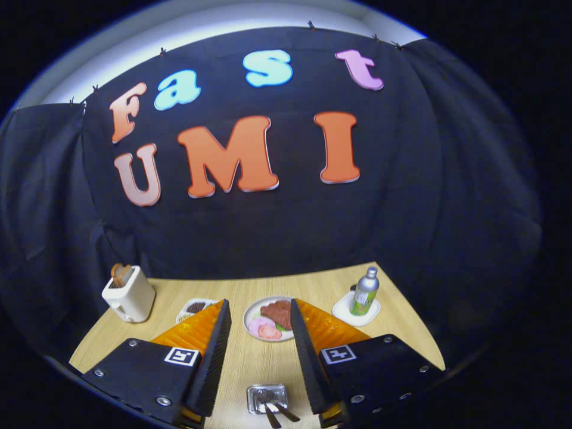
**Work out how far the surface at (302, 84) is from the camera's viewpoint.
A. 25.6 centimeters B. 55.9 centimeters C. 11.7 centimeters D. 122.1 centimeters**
B

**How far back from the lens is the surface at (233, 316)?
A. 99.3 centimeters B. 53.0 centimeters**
B

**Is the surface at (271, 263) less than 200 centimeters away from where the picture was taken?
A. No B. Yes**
B

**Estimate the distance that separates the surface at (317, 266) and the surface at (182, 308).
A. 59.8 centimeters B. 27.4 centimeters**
A

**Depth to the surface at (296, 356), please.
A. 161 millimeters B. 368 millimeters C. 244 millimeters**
B

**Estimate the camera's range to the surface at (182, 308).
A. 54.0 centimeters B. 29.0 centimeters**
A

